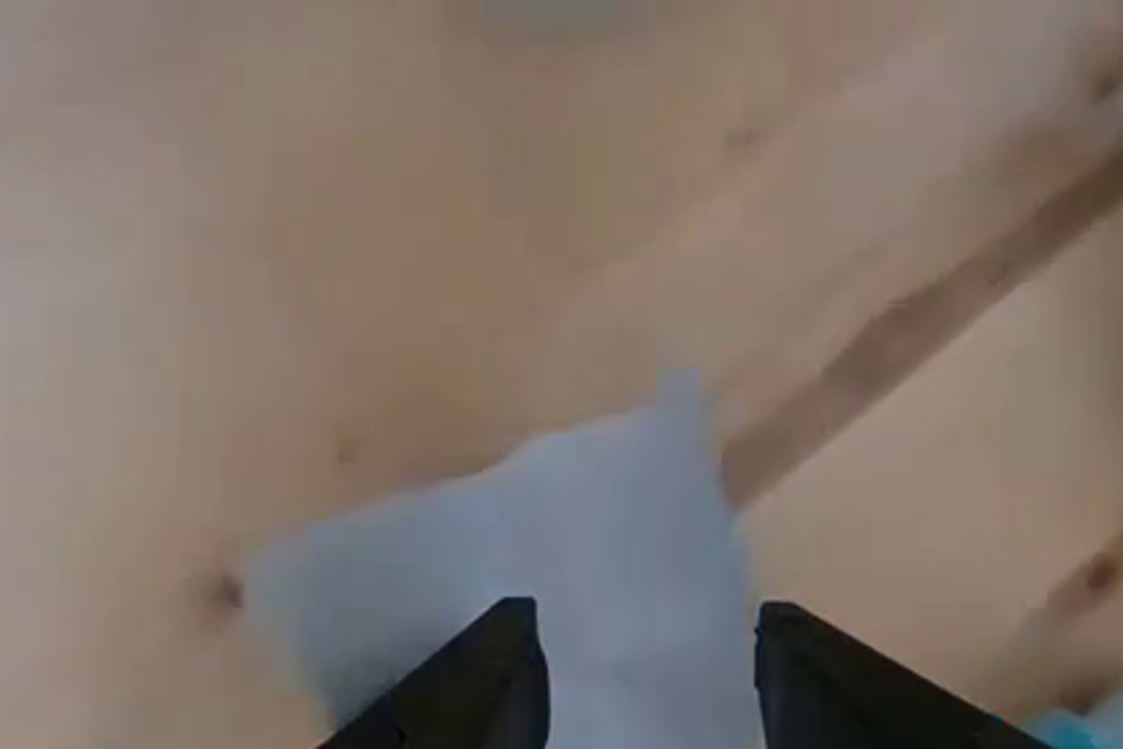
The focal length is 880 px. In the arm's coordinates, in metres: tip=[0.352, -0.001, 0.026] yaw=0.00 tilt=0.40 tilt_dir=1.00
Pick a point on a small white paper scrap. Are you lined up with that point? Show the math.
Small white paper scrap: pixel (598, 568)
Going straight down, the gripper lands at: (605, 622)
Offset right in the picture ≈ -0.001 m
Offset up in the picture ≈ 0.008 m
Picture right, in the arm's axes = (cos(yaw), sin(yaw)) = (cos(0.00), sin(0.00)) = (1.000, 0.000)
Picture up, in the arm's axes = (-sin(yaw), cos(yaw)) = (0.000, 1.000)
Move = offset right * picture right + offset up * picture up = -0.001 * (1.000, 0.000) + 0.008 * (0.000, 1.000) = (-0.001, 0.008) m
Target = tip + move = (0.352, -0.001) + (-0.001, 0.008) = (0.351, 0.007) m
Distance to move = sqrt((-0.001)^2 + 0.008^2) = 0.008 m
Lined up (within 0.02 m)? 0.008 < 0.02, so yes
